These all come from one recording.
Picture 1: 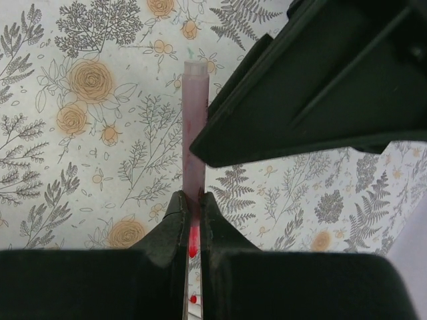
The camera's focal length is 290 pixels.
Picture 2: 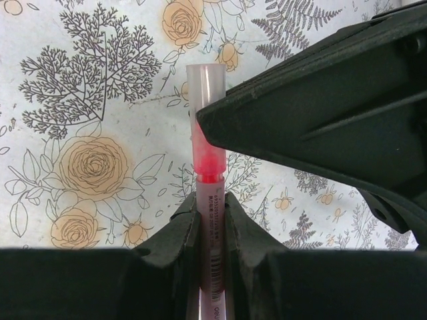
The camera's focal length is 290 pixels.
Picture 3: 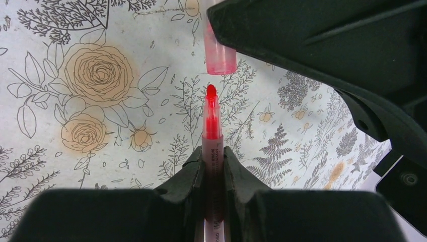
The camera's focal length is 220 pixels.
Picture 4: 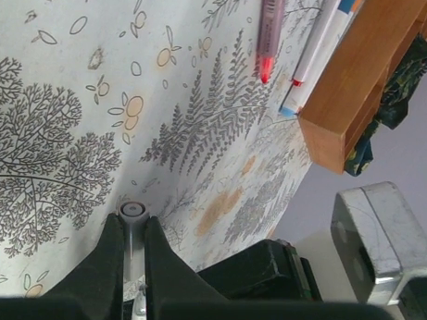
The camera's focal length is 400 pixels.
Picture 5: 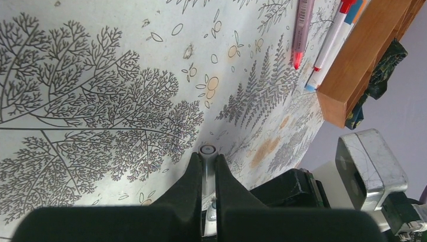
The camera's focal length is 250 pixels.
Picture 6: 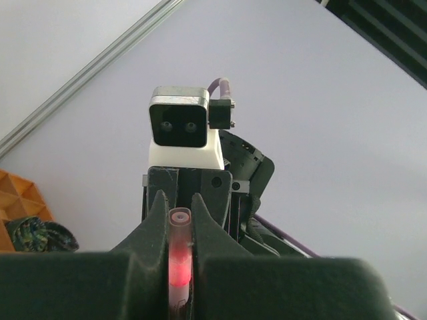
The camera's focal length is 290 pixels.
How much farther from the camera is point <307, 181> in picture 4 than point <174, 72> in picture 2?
574 mm
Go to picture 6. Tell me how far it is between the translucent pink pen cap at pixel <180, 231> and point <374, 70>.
820 mm
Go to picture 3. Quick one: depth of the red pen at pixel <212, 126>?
104 mm
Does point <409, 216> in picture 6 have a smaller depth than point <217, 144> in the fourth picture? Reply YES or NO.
NO
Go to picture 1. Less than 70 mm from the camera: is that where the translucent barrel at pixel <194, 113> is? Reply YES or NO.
NO
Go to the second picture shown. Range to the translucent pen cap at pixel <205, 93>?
94 mm
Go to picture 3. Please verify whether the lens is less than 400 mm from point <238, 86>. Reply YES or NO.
YES
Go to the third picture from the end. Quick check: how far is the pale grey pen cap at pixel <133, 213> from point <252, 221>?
396 mm
